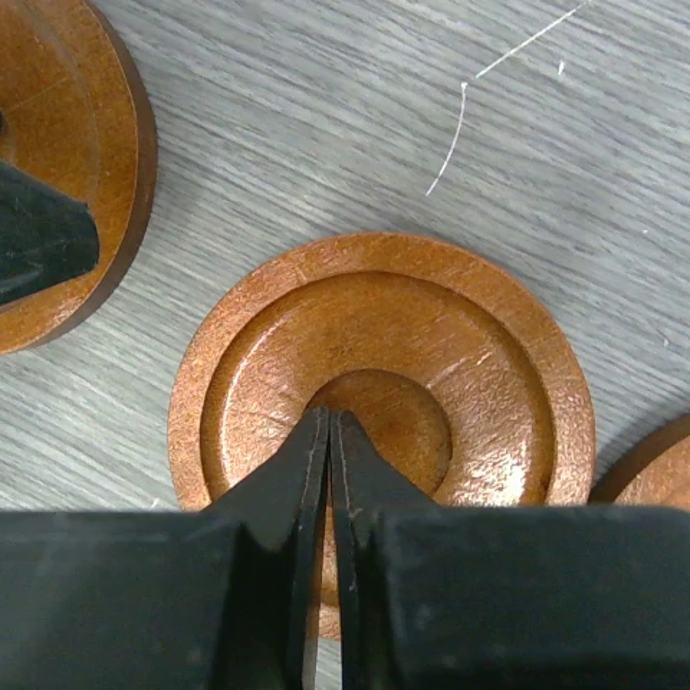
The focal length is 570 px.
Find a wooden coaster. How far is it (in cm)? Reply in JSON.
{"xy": [396, 329], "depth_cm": 14.3}
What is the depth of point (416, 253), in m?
0.14
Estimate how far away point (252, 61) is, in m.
0.14
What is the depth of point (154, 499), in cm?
16.4
